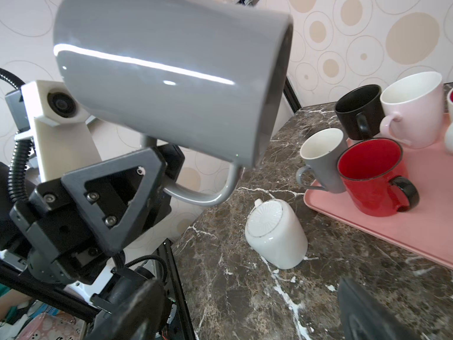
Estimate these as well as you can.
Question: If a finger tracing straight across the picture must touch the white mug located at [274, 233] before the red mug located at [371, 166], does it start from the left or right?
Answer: Left

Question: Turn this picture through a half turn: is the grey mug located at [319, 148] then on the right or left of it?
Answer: Left

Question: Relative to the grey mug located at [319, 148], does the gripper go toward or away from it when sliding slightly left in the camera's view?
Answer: Away from

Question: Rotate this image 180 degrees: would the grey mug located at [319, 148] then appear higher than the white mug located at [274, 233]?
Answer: No

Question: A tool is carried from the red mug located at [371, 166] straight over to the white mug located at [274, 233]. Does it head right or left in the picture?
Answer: Left

